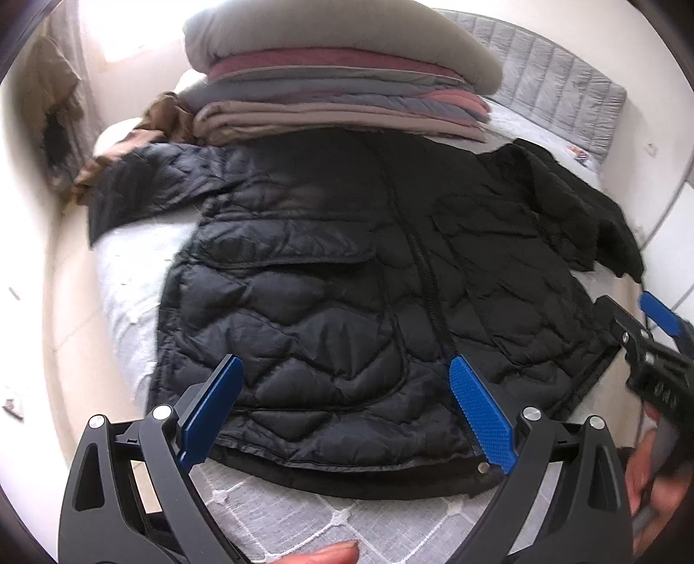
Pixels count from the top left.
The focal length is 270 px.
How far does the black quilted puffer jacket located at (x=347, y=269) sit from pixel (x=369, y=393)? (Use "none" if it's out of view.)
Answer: ~5.4 inches
